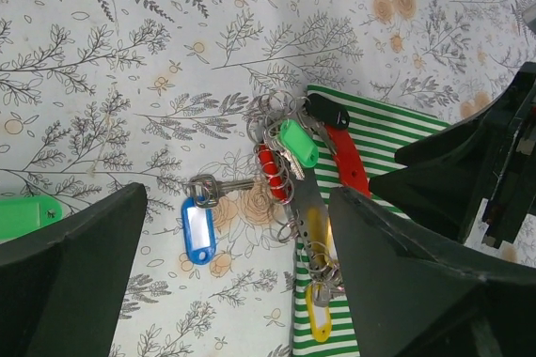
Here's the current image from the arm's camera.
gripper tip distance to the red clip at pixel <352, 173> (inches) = 8
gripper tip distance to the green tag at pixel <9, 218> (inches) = 5
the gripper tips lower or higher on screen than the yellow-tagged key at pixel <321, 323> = higher
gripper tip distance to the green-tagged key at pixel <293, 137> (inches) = 6
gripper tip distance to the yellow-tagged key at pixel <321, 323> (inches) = 8
